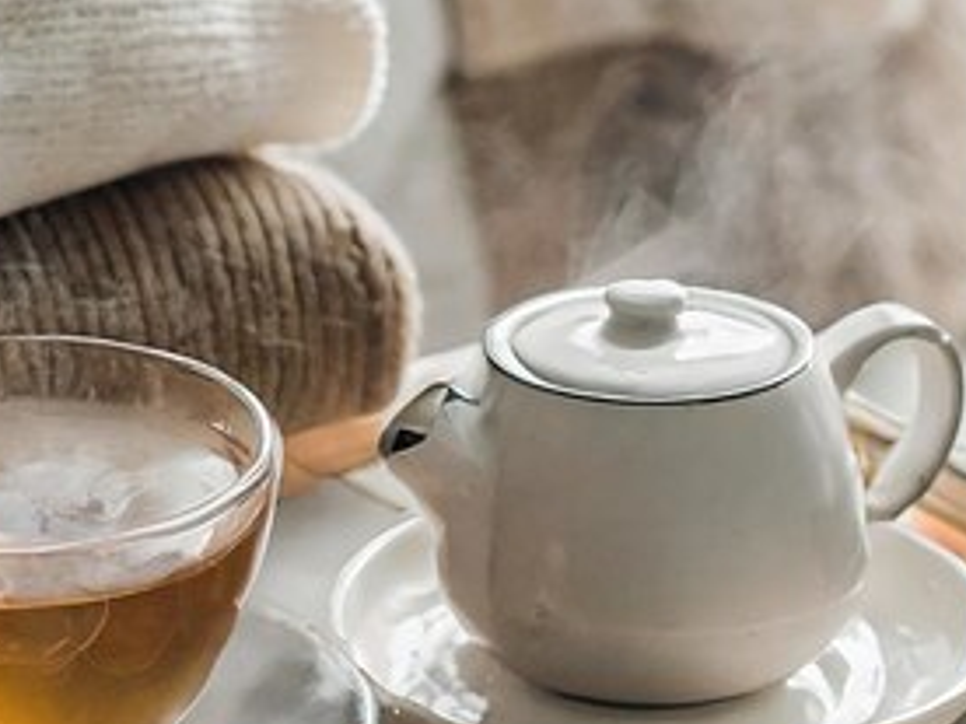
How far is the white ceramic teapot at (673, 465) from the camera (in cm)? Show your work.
Edge pixels: (380, 440), (958, 440)
Real size ≈ 14.9 cm
Size in pixels = 958 − 380 = 578 px
Focal length ≈ 2910 px
Depth = focal length × real size ÷ size in pixels = 2910 × 14.9 ÷ 578 = 75.0 cm
